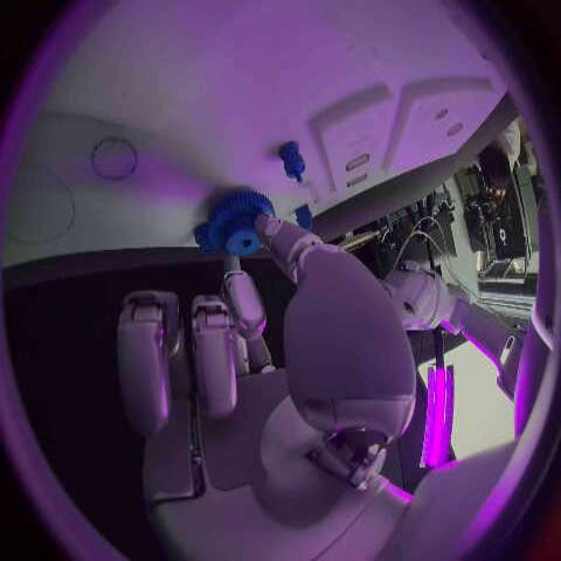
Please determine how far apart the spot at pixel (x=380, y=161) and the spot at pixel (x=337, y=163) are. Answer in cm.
6.2 cm
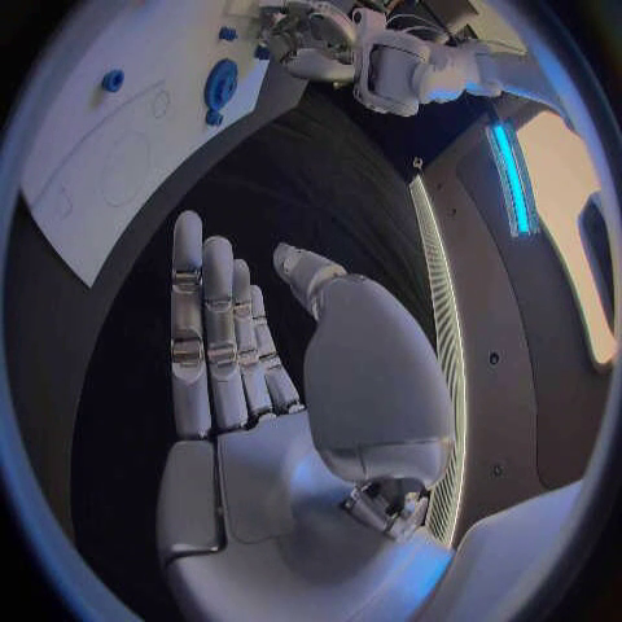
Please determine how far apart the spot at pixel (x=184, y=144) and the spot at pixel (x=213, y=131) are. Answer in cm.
6.8 cm
